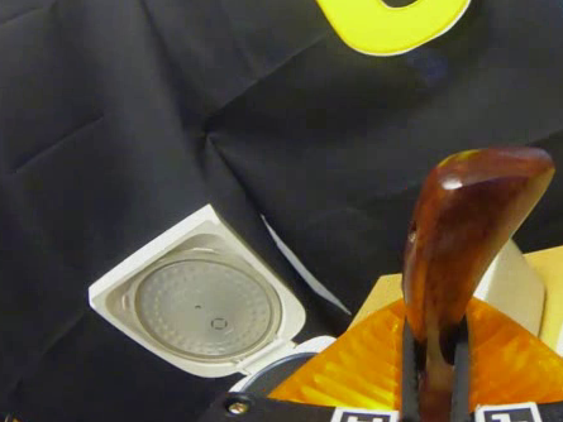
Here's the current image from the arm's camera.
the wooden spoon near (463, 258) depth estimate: 0.09 meters
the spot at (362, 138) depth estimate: 0.85 meters
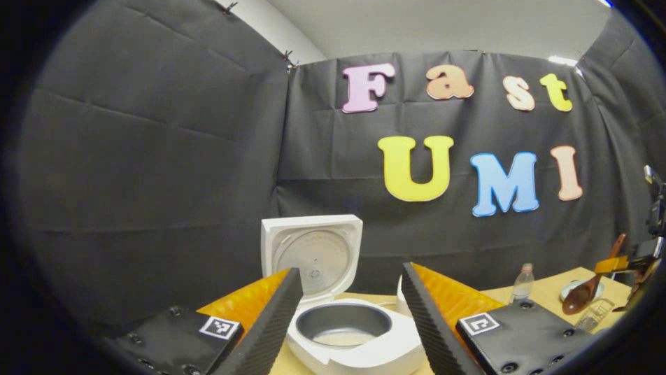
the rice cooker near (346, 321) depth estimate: 0.50 meters
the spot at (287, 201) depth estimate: 1.17 meters
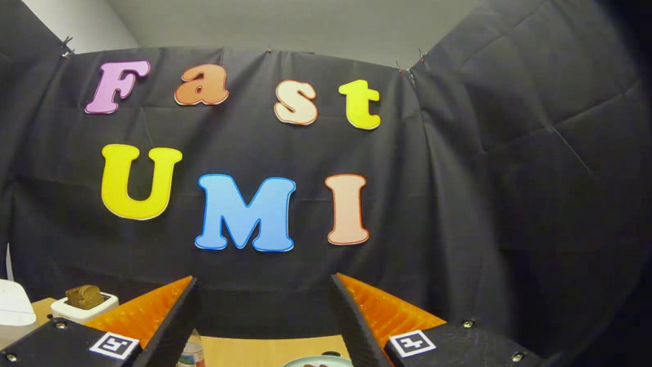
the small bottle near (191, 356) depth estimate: 0.39 meters
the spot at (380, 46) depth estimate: 2.23 meters
